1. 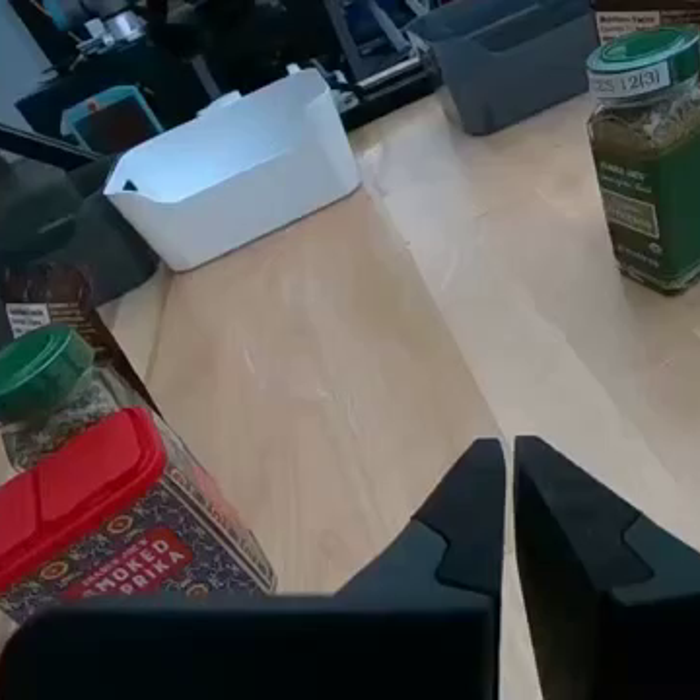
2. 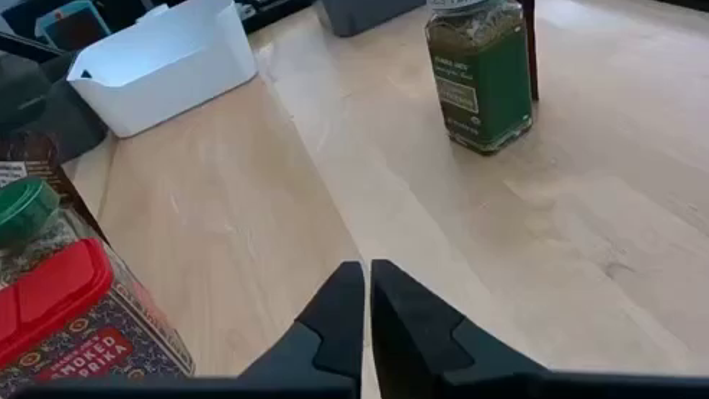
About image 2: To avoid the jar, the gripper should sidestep left.
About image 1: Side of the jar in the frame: right.
